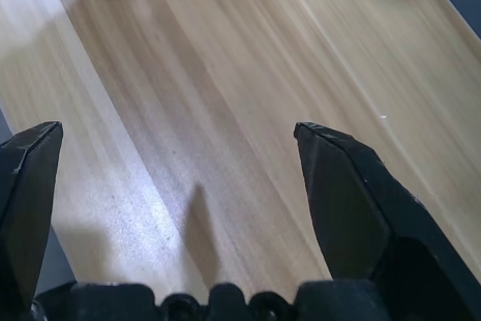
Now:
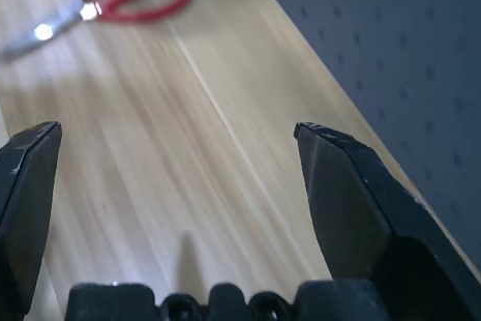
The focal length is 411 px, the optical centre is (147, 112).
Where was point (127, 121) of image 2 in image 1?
out of view
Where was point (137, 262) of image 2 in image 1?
[198, 84]
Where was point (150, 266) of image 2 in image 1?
[211, 87]
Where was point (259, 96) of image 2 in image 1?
out of view
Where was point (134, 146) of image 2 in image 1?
out of view
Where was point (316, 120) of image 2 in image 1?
out of view
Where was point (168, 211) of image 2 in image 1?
[222, 37]
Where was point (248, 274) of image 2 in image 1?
[306, 90]
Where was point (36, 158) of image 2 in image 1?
on the gripper
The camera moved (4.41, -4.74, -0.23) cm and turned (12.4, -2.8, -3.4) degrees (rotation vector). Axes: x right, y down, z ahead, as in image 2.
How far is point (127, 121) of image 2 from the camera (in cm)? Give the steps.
Match in image 1: out of view, so can't triangulate
Depth ≈ 27.2 cm
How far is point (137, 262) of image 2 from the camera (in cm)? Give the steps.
Match in image 1: (198, 84)
Lens distortion: small
Without the rotation = (198, 84) rotated by (-12.4, 2.8, 3.4) degrees = (218, 177)
Disparity in y = 177 - 262 = -85 px
Pixels from centre = 177 - 112 = 65 px
Depth = (focal length · move down - pixels from centre · move ahead) / disparity = (411 · (-4.74) - 65 · (-0.23)) / (-85) = (-1948.14 - (-14.95)) / (-85) = -1933.19 / (-85) = 22.7 cm
